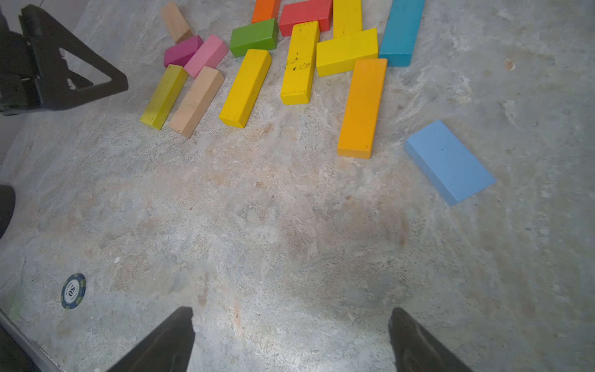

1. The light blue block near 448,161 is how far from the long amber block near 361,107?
8.3 centimeters
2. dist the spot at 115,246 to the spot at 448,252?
36.3 centimeters
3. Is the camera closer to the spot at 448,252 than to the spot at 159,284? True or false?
true
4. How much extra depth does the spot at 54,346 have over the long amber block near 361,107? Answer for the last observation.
6.5 centimeters
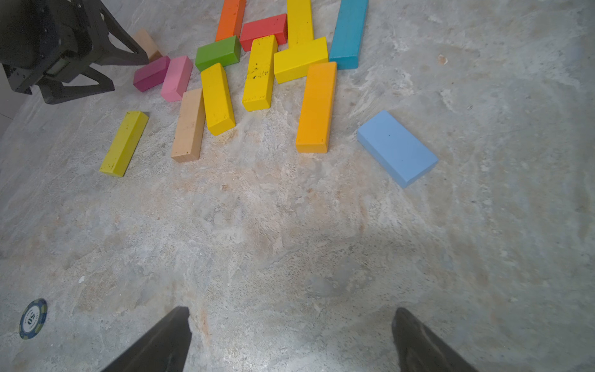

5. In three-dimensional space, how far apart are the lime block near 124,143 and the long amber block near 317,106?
26.2 centimeters
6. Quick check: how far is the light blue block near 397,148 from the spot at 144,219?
27.7 centimeters
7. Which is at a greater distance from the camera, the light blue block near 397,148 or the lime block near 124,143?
the lime block
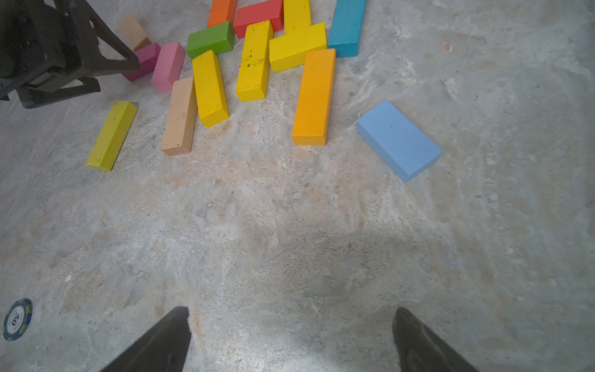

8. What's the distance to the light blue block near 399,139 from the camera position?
16.0 centimeters
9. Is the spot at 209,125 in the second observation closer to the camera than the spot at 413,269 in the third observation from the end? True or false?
false
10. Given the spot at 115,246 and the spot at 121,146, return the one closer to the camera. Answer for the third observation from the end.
the spot at 115,246
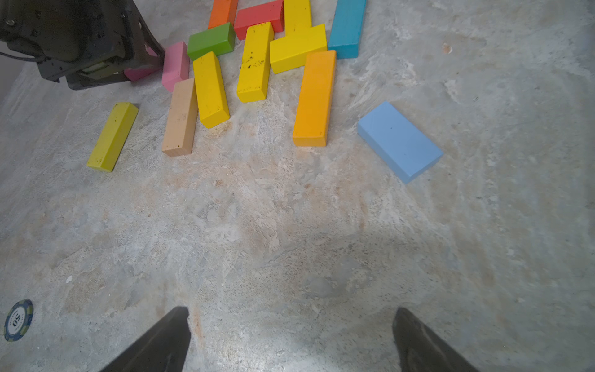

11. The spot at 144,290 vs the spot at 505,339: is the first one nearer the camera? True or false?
false
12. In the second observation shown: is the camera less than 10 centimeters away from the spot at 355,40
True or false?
false
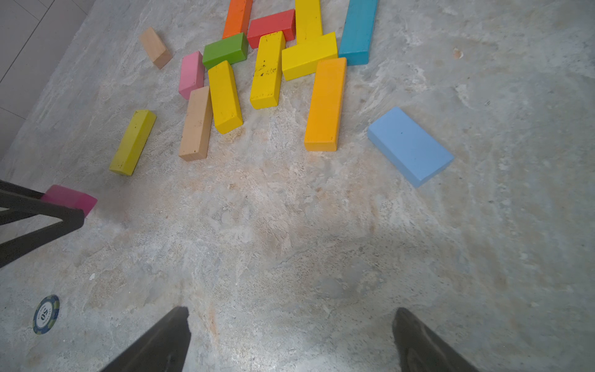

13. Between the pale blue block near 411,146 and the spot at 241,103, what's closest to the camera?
the pale blue block near 411,146
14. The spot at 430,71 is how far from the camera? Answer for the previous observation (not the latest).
18.6 centimeters
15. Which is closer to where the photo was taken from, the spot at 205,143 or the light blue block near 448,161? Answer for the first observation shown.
the light blue block near 448,161
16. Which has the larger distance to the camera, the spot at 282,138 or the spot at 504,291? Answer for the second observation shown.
the spot at 282,138
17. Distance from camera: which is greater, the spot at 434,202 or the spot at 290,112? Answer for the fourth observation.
the spot at 290,112
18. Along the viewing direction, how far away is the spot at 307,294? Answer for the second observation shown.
17.0 centimeters
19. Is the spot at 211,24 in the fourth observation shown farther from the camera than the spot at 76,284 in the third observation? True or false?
true
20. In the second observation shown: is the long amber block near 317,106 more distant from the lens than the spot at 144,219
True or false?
false
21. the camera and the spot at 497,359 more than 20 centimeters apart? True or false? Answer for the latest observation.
false
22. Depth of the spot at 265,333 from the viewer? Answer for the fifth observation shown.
17.1 centimeters
